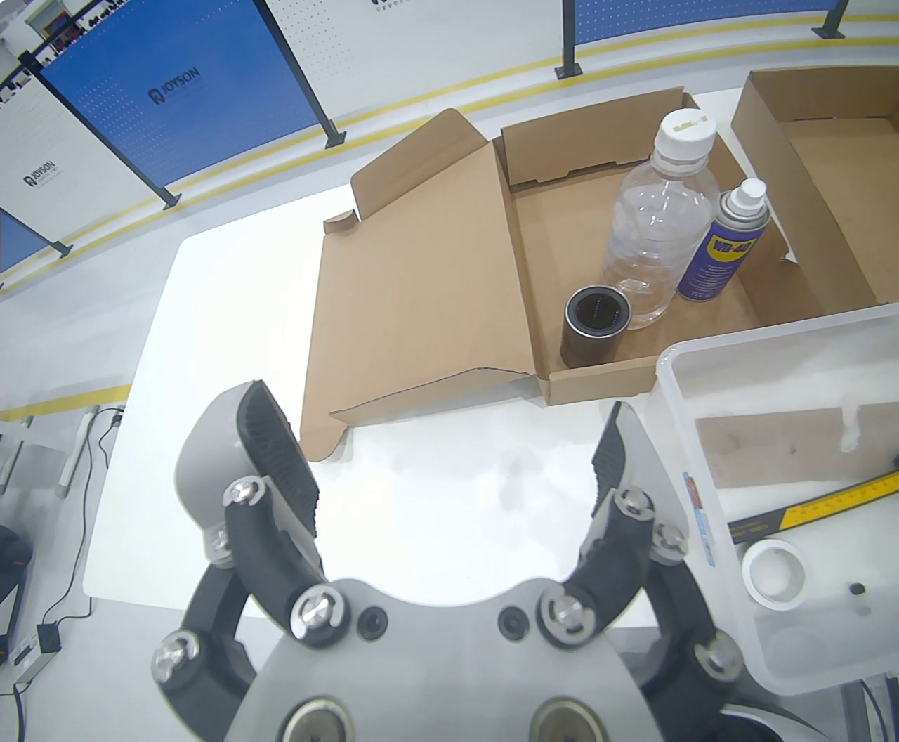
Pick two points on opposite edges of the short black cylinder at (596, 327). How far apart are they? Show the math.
Real size ≈ 4.5 cm
Opposite edges: (563, 324), (623, 331)
Size in the image = √((623 - 563)² + (331 - 324)²) = 60 px
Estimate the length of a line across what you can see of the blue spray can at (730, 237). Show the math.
Real size ≈ 11.2 cm
Opposite edges: (700, 301), (758, 180)
Size in the image = √((758 - 700)² + (301 - 180)²) = 134 px
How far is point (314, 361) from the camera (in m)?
0.41
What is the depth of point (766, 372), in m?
0.26
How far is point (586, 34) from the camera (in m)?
1.69
